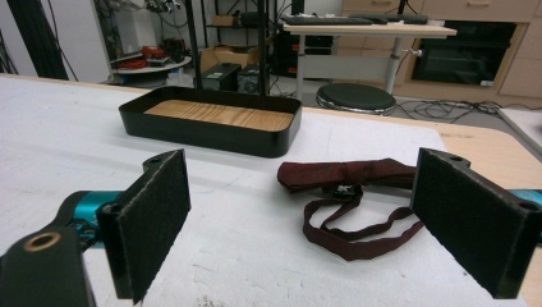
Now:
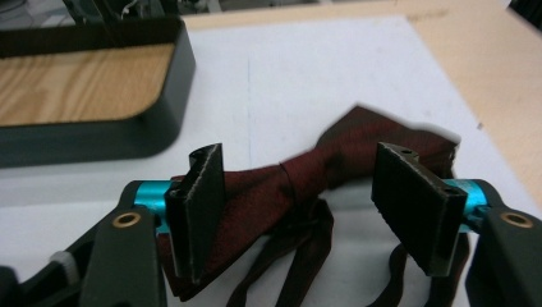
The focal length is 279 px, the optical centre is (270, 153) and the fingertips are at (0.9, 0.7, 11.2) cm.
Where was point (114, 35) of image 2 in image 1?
[260, 102]
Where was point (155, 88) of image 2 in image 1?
[282, 125]
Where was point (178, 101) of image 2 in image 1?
[291, 136]
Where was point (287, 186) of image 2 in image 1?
[344, 170]
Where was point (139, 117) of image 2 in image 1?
[275, 133]
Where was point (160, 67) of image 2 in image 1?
[282, 121]
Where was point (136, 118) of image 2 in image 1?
[273, 133]
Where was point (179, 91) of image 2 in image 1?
[293, 132]
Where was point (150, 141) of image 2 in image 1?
[274, 148]
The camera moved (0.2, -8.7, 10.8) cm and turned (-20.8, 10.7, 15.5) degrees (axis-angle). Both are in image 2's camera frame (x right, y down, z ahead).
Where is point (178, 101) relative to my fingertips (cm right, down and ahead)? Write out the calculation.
Same point in image 1: (291, 136)
Lens distortion: small
With the camera's turn undone = (291, 136) rotated by (20.8, -10.7, -15.5) degrees = (218, 29)
Parallax in y = 29 − 101 = -72 px
Pixels from centre = 29 − 153 = -124 px
Depth = (focal length × move down − pixels from centre × move ahead) ÷ parallax = (279 × (-8.7) − (-124) × 10.8) ÷ (-72) = (-2427.3 − (-1339.2)) ÷ (-72) = -1088.1 ÷ (-72) = 15.1 cm
Right of the camera = (x − centre x) × depth ÷ focal length = (178 − 270) × 15.1 ÷ 279 = -5.0 cm
Down from the camera = (y − centre y) × depth ÷ focal length = (101 − 153) × 15.1 ÷ 279 = -2.8 cm
From the fingertips = (right, down, depth) − fingertips = (-5.0, -2.8, 15.1) − (0.9, 0.7, 11.2) = (-5.9, -3.5, 3.9) cm
Between the fingers? no
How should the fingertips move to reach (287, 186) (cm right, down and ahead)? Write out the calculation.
Same point in image 1: (344, 170)
Lens distortion: small
With the camera's turn undone = (344, 170) rotated by (20.8, -10.7, -15.5) degrees = (281, 54)
Parallax in y = 54 − 186 = -132 px
Pixels from centre = 54 − 153 = -99 px
Depth = (focal length × move down − pixels from centre × move ahead) ÷ parallax = (279 × (-8.7) − (-99) × 10.8) ÷ (-132) = (-2427.3 − (-1069.2)) ÷ (-132) = -1358.1 ÷ (-132) = 10.3 cm
Right of the camera = (x − centre x) × depth ÷ focal length = (287 − 270) × 10.3 ÷ 279 = 0.6 cm
Down from the camera = (y − centre y) × depth ÷ focal length = (186 − 153) × 10.3 ÷ 279 = 1.2 cm
From the fingertips = (right, down, depth) − fingertips = (0.6, 1.2, 10.3) − (0.9, 0.7, 11.2) = (-0.3, 0.5, -0.9) cm
Between the fingers? yes
